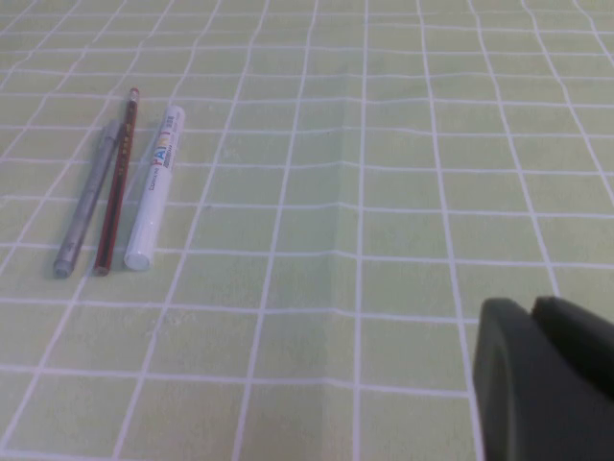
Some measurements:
what is distance between the surface at (x=101, y=359) and the tablecloth seen at (x=336, y=144)
No need to be exact.
~20 centimetres

quick check: the surface at (x=254, y=325) or the tablecloth seen at (x=336, y=144) closer to cam?
The surface at (x=254, y=325)

If I'm looking through this camera, how far away is the surface at (x=101, y=359)? No need to be exact.
~27 centimetres

Give an estimate of the distance between the surface at (x=254, y=325) and the surface at (x=352, y=177). No need to be exact.
~13 centimetres

